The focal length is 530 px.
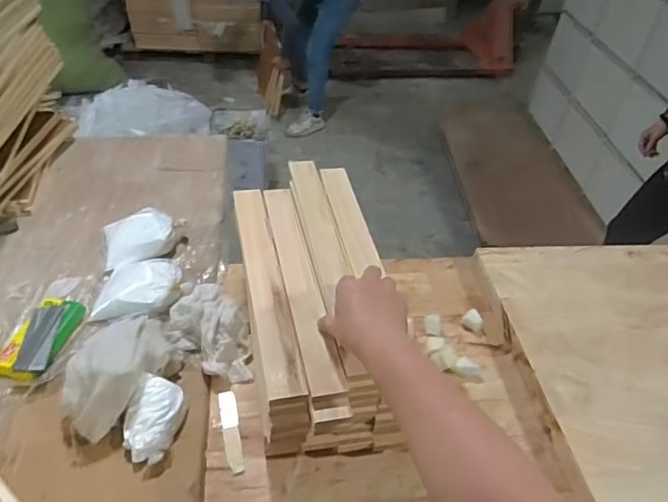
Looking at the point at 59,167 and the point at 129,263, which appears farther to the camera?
the point at 59,167

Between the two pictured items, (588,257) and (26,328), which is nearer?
(26,328)

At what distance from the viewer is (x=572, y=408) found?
67.9 cm

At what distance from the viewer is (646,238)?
1.61m

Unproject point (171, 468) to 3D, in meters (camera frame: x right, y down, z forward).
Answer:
(-0.188, 0.250, 0.622)

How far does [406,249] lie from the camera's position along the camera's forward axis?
2.10 m

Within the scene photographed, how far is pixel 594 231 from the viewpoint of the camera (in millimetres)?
2057

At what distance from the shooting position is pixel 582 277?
0.86m

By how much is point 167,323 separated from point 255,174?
57.62 inches

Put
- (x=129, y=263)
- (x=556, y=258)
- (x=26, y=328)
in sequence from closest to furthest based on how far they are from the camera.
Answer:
(x=26, y=328) → (x=129, y=263) → (x=556, y=258)

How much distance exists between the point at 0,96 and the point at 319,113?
204.3 centimetres

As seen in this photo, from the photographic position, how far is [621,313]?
82.4cm

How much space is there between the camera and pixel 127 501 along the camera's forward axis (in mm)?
590

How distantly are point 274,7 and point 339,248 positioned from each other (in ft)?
7.08

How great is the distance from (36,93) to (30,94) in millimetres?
18

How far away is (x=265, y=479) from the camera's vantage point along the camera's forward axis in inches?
24.59

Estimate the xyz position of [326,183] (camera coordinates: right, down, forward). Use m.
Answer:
(-0.012, -0.102, 0.803)

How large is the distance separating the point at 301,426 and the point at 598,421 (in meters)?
0.37

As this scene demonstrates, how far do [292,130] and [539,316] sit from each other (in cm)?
222.0

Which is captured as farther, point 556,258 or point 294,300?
point 556,258

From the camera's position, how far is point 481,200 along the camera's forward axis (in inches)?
83.88

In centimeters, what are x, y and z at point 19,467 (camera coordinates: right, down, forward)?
(-34.6, 23.7, 59.3)

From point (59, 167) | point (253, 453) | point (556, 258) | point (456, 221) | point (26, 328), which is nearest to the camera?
point (253, 453)
